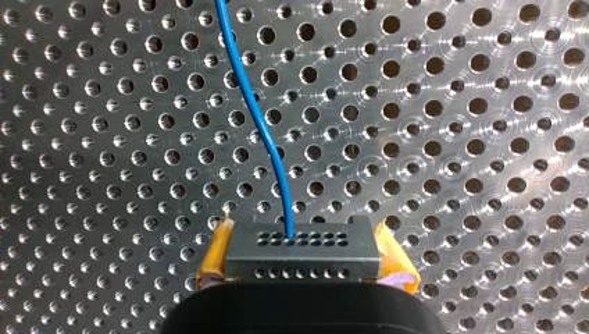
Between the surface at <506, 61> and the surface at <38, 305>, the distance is 318 mm.
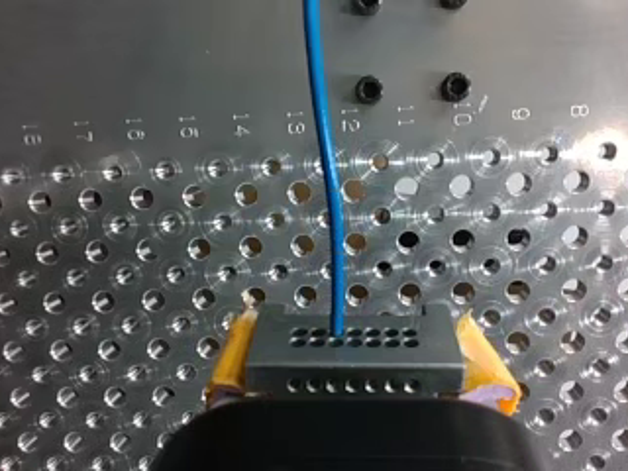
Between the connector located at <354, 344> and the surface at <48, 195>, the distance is 173 mm.
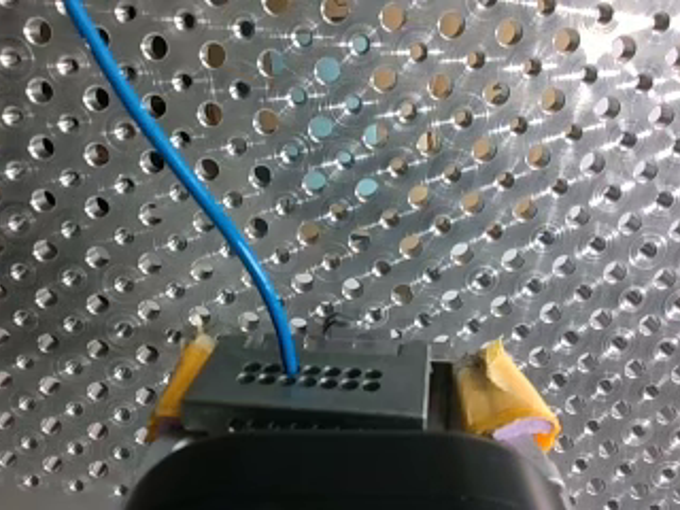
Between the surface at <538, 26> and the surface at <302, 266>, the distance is 121 mm.
